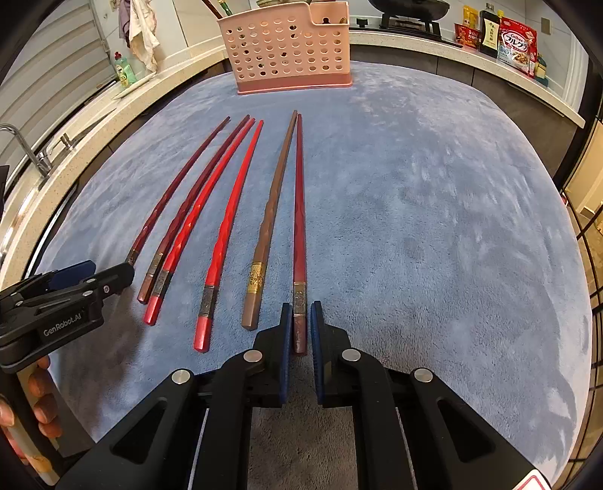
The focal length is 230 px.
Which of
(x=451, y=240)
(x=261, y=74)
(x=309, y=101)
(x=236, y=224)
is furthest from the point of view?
(x=261, y=74)

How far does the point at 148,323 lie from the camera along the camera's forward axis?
125 millimetres

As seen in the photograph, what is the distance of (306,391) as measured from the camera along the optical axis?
103 mm

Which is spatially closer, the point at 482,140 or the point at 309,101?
the point at 482,140

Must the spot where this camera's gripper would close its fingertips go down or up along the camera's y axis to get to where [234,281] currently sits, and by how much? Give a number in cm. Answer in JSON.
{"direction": "up", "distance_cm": 1.9}

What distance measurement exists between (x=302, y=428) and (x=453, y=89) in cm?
50.7

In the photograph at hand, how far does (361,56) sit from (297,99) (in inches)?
18.25

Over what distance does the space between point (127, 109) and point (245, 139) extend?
39.3 cm

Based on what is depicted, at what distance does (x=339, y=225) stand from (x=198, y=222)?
10.6 cm

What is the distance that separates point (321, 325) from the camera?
9.5 centimetres

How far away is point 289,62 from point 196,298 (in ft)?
1.079

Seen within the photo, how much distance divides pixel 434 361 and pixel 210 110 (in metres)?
0.396

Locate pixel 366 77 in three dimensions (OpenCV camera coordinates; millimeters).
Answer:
(107, -294, 300)

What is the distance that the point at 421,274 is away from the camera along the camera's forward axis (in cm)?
12.5

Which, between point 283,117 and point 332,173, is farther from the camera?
point 283,117

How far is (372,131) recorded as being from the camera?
20.3cm

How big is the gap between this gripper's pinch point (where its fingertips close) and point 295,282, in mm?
21

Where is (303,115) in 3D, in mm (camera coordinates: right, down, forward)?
(0, -159, 235)

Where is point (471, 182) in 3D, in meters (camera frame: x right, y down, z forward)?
(0.146, -0.062, 0.157)

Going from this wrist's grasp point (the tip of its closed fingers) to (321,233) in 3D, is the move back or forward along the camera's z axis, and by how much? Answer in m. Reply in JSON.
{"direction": "forward", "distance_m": 0.019}

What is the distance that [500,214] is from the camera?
0.137 metres

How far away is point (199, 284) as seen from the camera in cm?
14.0

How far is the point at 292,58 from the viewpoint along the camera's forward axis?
0.247 meters

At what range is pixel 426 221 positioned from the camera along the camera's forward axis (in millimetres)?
143

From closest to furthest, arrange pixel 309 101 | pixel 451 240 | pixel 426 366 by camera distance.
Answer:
pixel 426 366 < pixel 451 240 < pixel 309 101

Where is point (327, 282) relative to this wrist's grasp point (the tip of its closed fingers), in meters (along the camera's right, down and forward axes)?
(0.013, -0.020, 0.003)

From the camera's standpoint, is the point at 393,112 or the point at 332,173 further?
the point at 393,112
